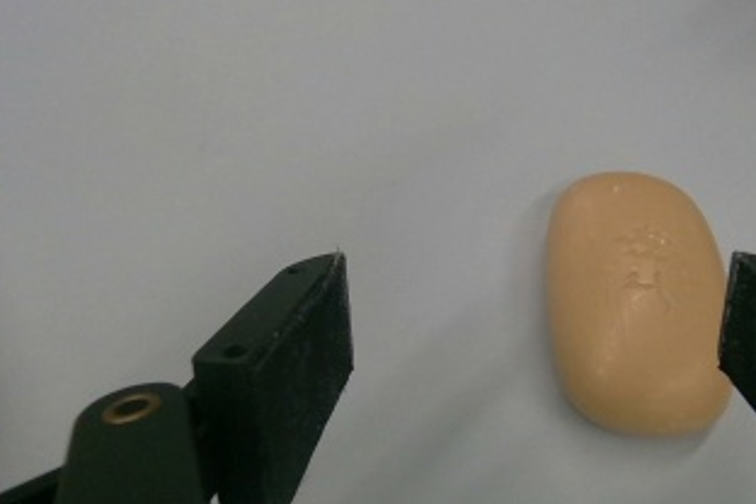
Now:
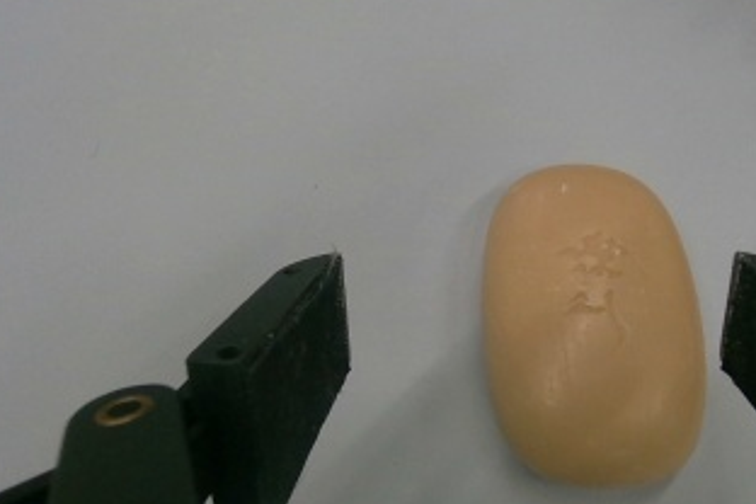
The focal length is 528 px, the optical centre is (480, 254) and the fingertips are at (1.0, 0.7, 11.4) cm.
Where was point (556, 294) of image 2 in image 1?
[612, 272]
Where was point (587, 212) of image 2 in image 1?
[636, 208]
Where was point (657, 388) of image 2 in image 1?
[698, 351]
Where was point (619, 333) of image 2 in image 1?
[666, 305]
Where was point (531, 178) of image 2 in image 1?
[587, 180]
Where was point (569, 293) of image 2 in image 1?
[624, 272]
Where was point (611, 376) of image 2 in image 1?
[660, 339]
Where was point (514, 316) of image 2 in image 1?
[576, 288]
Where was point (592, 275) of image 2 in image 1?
[642, 258]
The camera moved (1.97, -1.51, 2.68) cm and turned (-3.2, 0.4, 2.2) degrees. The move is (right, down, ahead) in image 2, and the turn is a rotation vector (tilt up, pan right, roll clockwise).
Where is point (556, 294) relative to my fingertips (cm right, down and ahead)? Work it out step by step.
Match in image 1: (612, 272)
Lens distortion: small
With the camera's turn undone = (612, 272) rotated by (3.2, -0.4, -2.2) degrees = (608, 238)
Shift in y = 238 − 294 = -56 px
Pixels from centre = 238 − 254 = -16 px
Depth = (focal length × move down − pixels from centre × move ahead) / shift = (528 × (-1.51) − (-16) × 2.68) / (-56) = (-797.28 − (-42.88)) / (-56) = -754.4 / (-56) = 13.5 cm
Right of the camera = (x − centre x) × depth / focal length = (556 − 480) × 13.5 / 528 = 1.9 cm
Down from the camera = (y − centre y) × depth / focal length = (294 − 254) × 13.5 / 528 = 1.0 cm
From the fingertips = (right, down, depth) − fingertips = (1.9, 1.0, 13.5) − (1.0, 0.7, 11.4) = (0.9, 0.3, 2.1) cm
Between the fingers? no
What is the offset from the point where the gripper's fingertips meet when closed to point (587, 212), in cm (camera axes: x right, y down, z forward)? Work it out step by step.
Match in image 1: (636, 208)
Lens distortion: small
With the camera's turn undone = (636, 208) rotated by (3.2, -0.4, -2.2) degrees = (631, 172)
Shift in x = 631 − 587 = 44 px
Pixels from centre = 631 − 480 = 151 px
Depth = (focal length × move right − pixels from centre × move ahead) / shift = (528 × 1.97 − 151 × 2.68) / 44 = (1040.16 − 404.68) / 44 = 635.48 / 44 = 14.4 cm
Right of the camera = (x − centre x) × depth / focal length = (587 − 480) × 14.4 / 528 = 2.9 cm
Down from the camera = (y − centre y) × depth / focal length = (212 − 254) × 14.4 / 528 = -1.1 cm
From the fingertips = (right, down, depth) − fingertips = (2.9, -1.1, 14.4) − (1.0, 0.7, 11.4) = (1.9, -1.8, 3.0) cm
Between the fingers? no
